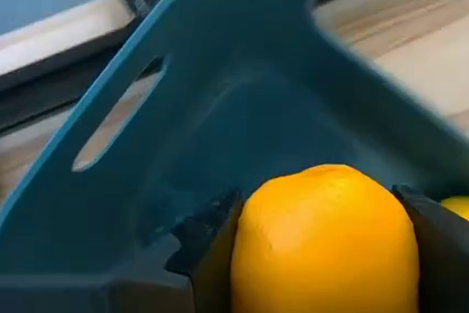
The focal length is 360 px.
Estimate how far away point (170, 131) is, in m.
0.166
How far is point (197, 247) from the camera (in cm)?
6.7
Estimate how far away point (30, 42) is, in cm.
17.1
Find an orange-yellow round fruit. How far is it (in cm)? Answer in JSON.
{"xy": [324, 265], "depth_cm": 7.4}
